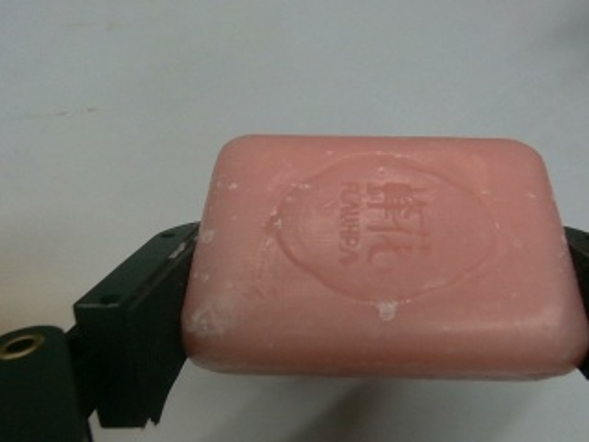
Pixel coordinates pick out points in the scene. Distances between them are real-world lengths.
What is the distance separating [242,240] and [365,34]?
7.92 inches

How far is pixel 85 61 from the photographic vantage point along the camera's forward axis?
227mm

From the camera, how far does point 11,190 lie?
7.21 inches

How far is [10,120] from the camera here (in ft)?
0.673

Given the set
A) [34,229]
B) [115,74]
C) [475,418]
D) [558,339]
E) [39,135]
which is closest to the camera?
[558,339]

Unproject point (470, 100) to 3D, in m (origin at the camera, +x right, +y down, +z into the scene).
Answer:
(0.093, -0.064, 0.203)

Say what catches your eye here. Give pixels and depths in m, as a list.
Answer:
- pink soap bar (383, 253): 0.074 m

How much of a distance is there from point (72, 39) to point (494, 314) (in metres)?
0.262

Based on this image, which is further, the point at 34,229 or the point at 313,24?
the point at 313,24

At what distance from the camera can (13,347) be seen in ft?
0.217

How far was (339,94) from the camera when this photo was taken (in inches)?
8.19

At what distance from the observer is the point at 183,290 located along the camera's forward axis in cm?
7.9

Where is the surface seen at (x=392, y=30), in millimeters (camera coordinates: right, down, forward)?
(60, -115, 236)

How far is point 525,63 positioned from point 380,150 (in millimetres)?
190

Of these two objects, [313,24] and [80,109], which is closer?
[80,109]

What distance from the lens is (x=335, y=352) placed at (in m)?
0.069

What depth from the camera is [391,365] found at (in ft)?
0.224

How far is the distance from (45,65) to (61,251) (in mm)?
120
